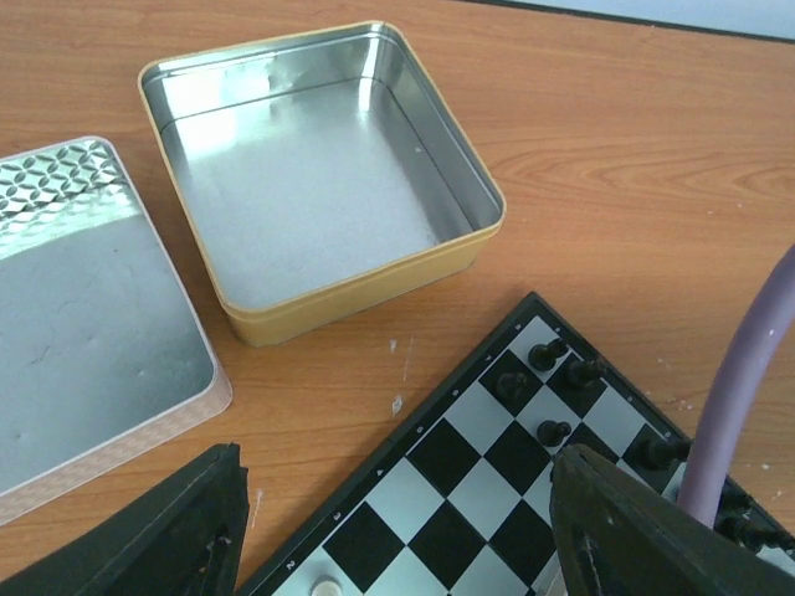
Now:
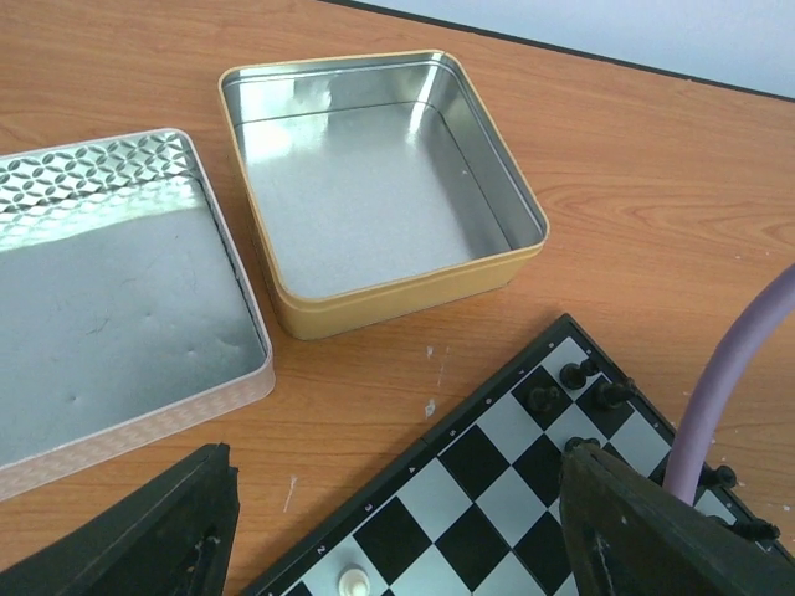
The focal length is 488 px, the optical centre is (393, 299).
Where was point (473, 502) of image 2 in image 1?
[445, 498]
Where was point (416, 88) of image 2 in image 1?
[360, 64]
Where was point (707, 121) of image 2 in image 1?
[673, 69]
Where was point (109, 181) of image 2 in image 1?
[35, 198]
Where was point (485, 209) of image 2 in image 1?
[442, 187]
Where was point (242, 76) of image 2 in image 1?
[164, 70]
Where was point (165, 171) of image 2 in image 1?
[95, 181]
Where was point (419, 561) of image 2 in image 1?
[393, 565]
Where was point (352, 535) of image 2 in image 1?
[321, 547]
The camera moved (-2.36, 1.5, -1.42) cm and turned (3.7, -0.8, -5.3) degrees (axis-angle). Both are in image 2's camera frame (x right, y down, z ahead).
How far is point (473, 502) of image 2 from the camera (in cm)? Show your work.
Same point in image 1: (445, 498)
Lens distortion: small
Corrected for the turn = (445, 498) rotated by (-3.7, 0.8, 5.3) degrees = (433, 541)
Disparity in x = 433 - 473 = -40 px
Pixels from centre = 433 - 393 = 40 px
Depth = (focal length · move right - pixels from centre · move ahead) / disparity = (488 · (-2.36) - 40 · (-1.42)) / (-40) = (-1151.68 - (-56.8)) / (-40) = -1094.88 / (-40) = 27.4 cm
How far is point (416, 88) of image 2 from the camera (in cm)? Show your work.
Same point in image 1: (360, 64)
Lens distortion: small
Corrected for the turn = (360, 64) rotated by (-3.7, 0.8, 5.3) degrees = (387, 100)
Disparity in x = 387 - 416 = -29 px
Pixels from centre = 387 - 393 = -6 px
Depth = (focal length · move right - pixels from centre · move ahead) / disparity = (488 · (-2.36) - (-6) · (-1.42)) / (-29) = (-1151.68 - 8.52) / (-29) = -1160.2 / (-29) = 40.0 cm
